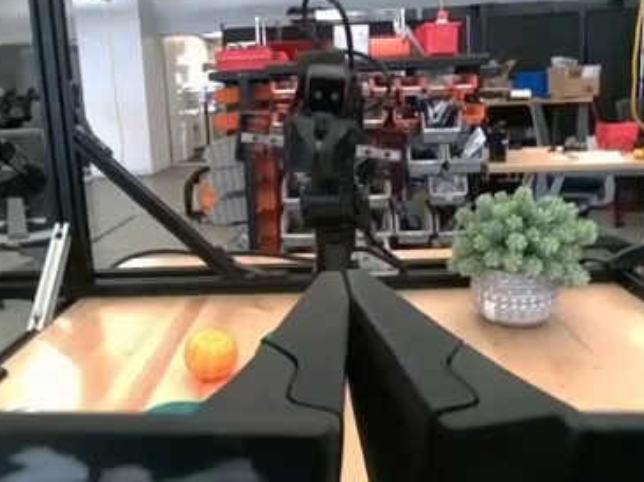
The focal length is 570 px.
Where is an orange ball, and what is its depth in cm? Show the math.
Position in the image: (210, 345)
Endpoints: (185, 355), (236, 355)
Size in the image = 236 - 185 = 51 px
Real size ~ 4.8 cm
Distance from the camera = focal length * real size / size in the image = 570 * 4.8 / 51 = 53.6 cm
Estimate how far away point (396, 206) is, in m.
2.33
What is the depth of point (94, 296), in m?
0.78
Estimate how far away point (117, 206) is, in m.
3.90
